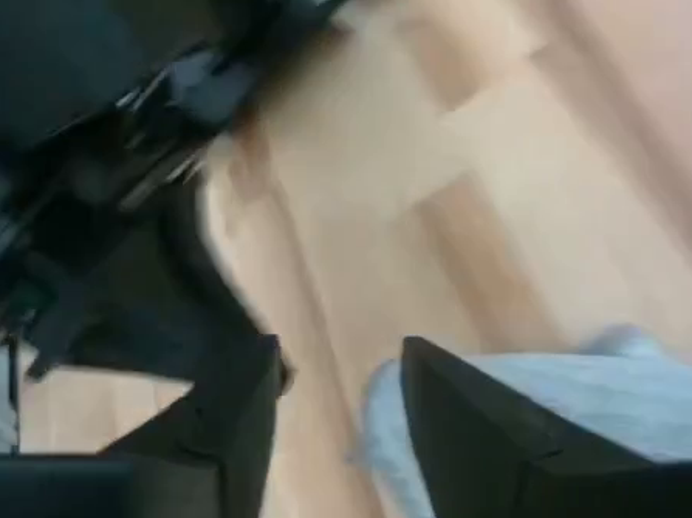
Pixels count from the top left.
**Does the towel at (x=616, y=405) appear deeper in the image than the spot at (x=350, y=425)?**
no

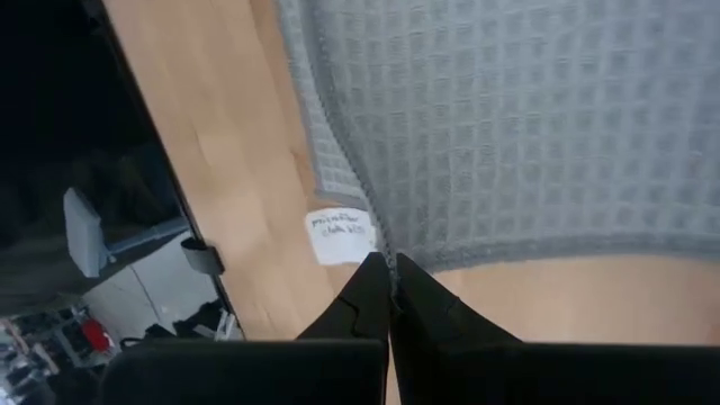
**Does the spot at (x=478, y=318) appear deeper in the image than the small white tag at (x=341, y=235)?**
no

